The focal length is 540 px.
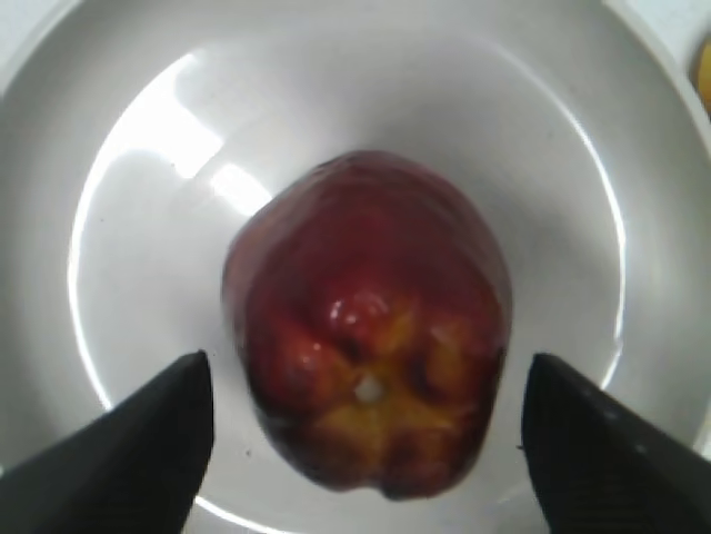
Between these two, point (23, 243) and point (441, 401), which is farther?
point (23, 243)

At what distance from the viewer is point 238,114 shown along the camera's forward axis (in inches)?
6.22

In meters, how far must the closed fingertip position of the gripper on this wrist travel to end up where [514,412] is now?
0.07

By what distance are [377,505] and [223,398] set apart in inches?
2.41

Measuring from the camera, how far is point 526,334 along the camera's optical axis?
166mm

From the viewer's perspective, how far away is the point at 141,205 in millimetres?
165

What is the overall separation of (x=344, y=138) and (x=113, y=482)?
10.7 cm

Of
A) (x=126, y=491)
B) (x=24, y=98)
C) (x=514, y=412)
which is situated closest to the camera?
(x=126, y=491)

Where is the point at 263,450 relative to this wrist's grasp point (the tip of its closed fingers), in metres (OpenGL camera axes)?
(-0.033, -0.032, -0.057)

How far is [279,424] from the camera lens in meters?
0.10

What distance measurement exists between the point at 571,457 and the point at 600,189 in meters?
0.09

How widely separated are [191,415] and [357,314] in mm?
40

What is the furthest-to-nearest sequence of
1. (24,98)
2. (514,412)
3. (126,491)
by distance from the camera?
(514,412), (24,98), (126,491)

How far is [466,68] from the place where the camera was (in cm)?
15.0

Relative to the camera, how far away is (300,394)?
0.309 ft

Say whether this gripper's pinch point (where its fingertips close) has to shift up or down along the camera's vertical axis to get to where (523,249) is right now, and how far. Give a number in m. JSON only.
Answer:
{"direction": "up", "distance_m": 0.033}

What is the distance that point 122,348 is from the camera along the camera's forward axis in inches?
6.75

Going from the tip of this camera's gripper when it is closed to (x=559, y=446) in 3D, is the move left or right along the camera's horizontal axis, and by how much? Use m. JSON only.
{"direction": "right", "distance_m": 0.035}

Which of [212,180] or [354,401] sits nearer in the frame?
[354,401]

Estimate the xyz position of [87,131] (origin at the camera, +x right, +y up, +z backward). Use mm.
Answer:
(-78, 34, -158)

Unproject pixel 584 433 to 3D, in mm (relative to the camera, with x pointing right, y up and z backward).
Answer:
(38, -31, -93)

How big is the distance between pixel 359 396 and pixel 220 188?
0.09m

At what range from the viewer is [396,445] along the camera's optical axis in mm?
95

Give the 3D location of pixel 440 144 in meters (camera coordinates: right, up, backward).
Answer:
(0.023, 0.031, -0.155)

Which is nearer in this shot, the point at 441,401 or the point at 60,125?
the point at 441,401

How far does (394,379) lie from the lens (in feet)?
0.31
